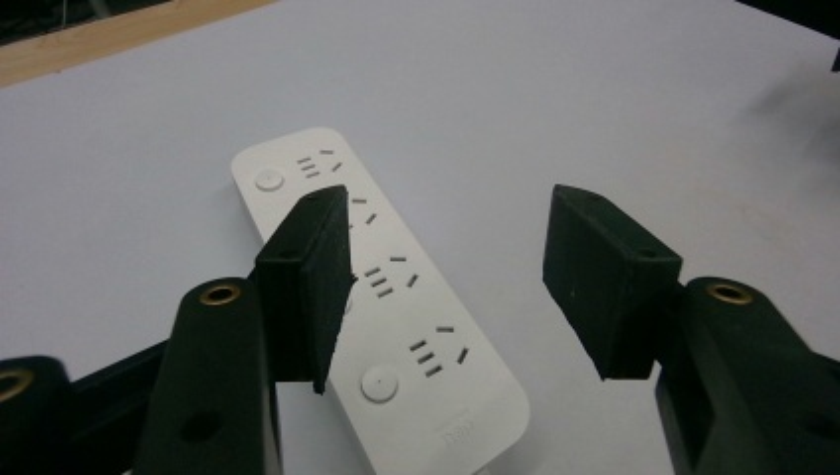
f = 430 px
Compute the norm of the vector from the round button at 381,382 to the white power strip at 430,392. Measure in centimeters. 2.1 cm.
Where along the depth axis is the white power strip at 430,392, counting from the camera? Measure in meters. 0.174 m.
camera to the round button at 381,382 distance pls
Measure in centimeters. 17.5 cm.
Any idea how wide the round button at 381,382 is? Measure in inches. 0.6 in.
